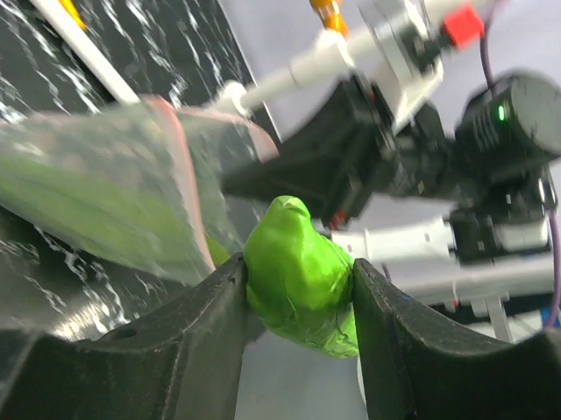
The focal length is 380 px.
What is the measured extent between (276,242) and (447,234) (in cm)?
49.7

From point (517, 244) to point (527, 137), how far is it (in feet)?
1.03

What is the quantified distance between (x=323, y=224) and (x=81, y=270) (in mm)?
318

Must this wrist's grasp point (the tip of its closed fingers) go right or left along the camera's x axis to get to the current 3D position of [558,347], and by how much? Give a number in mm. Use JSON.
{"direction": "right", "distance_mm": 17}

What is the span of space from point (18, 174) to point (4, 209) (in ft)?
0.31

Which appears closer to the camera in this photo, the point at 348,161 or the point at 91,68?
the point at 348,161

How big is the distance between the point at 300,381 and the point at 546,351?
75.3cm

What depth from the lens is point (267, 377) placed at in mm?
652

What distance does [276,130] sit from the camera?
0.88 meters

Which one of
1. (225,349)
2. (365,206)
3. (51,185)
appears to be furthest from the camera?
(51,185)

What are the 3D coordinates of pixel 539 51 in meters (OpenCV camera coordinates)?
(0.466, -0.286, 0.646)

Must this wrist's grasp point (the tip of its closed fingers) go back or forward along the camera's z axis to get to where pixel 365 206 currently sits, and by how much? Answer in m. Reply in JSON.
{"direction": "forward", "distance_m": 0.130}

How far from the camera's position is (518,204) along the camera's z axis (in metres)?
0.30

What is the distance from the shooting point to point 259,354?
0.65 meters

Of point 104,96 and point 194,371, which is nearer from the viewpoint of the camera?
point 194,371

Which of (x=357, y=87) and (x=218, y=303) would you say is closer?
(x=218, y=303)

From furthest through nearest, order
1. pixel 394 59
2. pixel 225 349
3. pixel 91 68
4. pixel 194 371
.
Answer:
pixel 91 68, pixel 394 59, pixel 225 349, pixel 194 371

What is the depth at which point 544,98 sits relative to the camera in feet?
0.75

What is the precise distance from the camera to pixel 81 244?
0.40 meters

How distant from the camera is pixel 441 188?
282mm

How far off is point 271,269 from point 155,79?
581 mm

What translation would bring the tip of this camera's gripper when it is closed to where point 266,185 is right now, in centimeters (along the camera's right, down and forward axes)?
(-1.8, -3.8, 13.6)

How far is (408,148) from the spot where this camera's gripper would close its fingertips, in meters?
0.16

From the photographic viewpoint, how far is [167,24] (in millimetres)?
668

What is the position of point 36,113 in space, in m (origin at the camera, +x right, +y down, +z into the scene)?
(-0.286, -0.114, 0.462)

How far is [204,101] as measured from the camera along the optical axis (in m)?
0.70

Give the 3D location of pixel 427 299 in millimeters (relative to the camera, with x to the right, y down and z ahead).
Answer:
(344, 211, 862)
